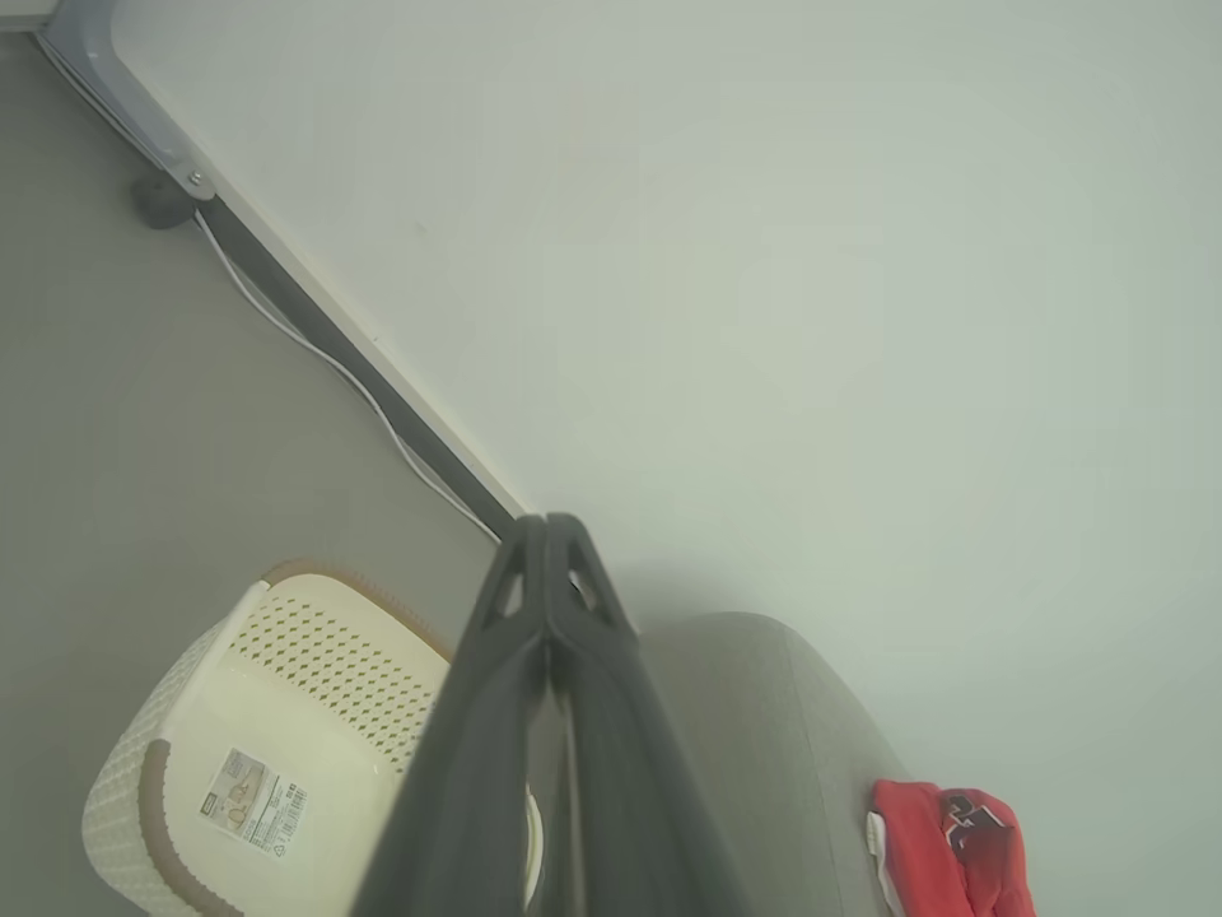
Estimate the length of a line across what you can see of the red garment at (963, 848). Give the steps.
Real span ≈ 11.6 cm
Edges: (887, 848), (1024, 848)
Span in pixels = 1024 - 887 = 137 px
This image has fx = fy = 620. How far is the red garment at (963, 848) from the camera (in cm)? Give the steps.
Depth = focal length * real span / span in pixels = 620 * 11.6 / 137 = 52.5 cm
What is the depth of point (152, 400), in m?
0.601
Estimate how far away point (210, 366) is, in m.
0.675
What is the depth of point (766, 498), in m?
0.876
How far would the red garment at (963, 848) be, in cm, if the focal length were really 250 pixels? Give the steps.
Depth = focal length * real span / span in pixels = 250 * 11.6 / 137 = 21.2 cm
